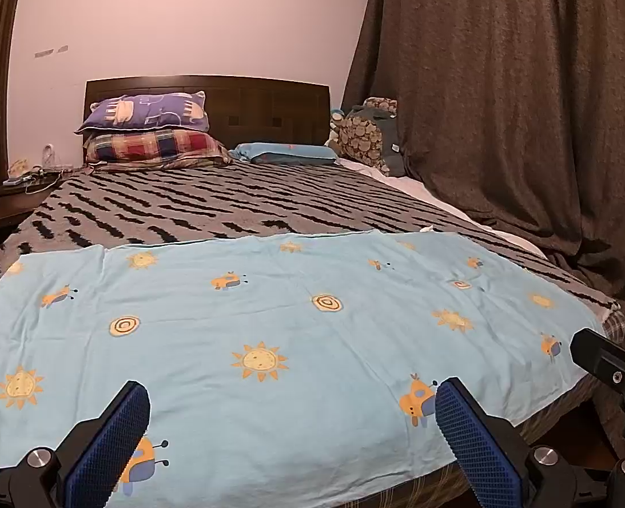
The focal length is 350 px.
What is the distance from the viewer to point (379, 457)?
28.9 centimetres

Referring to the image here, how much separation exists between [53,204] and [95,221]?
1.080 ft

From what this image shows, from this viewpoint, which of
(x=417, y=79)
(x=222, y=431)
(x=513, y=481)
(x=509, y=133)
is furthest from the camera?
(x=417, y=79)

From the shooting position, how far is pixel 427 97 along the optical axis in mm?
1572

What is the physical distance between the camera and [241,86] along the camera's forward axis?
1.889 meters

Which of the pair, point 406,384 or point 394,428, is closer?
point 394,428

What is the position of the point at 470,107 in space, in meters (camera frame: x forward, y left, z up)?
(1.325, -0.685, 0.641)

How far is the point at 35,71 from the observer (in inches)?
53.44

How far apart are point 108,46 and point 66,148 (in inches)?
25.19

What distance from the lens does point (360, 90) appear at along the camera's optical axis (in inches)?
84.45

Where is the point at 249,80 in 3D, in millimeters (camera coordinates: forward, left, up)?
(1899, 362, 1036)

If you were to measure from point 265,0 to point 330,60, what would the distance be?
0.594 meters

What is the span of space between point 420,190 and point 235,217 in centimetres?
102.2

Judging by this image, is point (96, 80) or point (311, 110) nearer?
point (96, 80)

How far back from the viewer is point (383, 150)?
187.0cm

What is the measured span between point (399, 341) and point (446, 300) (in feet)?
0.513

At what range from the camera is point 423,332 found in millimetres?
455

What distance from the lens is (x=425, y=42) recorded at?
4.954 feet

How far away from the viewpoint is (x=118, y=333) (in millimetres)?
393

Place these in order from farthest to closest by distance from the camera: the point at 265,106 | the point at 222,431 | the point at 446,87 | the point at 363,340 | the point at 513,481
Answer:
the point at 265,106 → the point at 446,87 → the point at 363,340 → the point at 222,431 → the point at 513,481

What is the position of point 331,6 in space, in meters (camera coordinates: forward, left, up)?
(1.920, -0.150, 1.653)

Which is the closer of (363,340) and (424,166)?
(363,340)

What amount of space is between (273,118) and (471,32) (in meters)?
1.238
